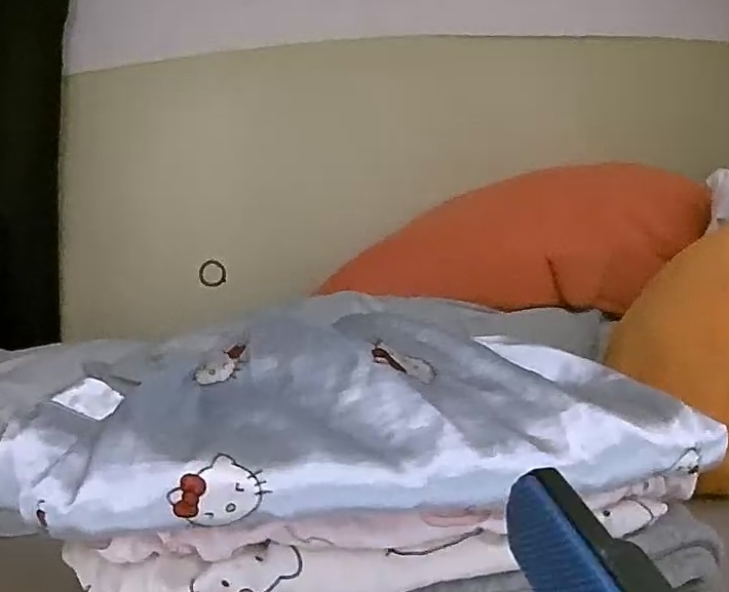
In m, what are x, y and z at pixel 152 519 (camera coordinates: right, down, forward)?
(-0.065, 0.072, 0.184)

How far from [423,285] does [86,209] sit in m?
0.493

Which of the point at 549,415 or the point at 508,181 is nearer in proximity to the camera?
the point at 549,415

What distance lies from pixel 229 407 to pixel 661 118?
1.073m

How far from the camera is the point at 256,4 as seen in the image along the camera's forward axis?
886mm

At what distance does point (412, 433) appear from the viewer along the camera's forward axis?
21.0 centimetres

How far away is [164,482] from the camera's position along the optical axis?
186 millimetres

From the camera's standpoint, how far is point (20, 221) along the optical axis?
0.789 metres

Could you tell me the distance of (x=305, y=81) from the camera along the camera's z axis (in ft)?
2.973

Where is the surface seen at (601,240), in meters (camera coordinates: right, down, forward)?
(0.308, -0.069, 0.773)

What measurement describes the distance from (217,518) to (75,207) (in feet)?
2.568

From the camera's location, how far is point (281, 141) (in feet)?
2.957

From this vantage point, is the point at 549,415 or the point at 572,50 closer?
the point at 549,415

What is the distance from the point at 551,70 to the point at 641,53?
0.214m

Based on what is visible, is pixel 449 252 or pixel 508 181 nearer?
pixel 449 252

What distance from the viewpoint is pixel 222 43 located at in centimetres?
87.8

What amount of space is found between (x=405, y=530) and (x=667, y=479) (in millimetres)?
138

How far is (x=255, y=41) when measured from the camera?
88.9 centimetres

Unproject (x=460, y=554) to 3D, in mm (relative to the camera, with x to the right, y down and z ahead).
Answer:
(39, 96, 222)

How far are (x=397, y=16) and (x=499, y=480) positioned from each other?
34.86 inches

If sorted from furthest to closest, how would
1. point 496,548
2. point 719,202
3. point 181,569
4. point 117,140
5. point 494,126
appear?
1. point 494,126
2. point 117,140
3. point 719,202
4. point 496,548
5. point 181,569

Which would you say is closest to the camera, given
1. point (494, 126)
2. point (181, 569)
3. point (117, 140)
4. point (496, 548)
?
point (181, 569)

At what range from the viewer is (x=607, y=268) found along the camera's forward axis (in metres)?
0.752
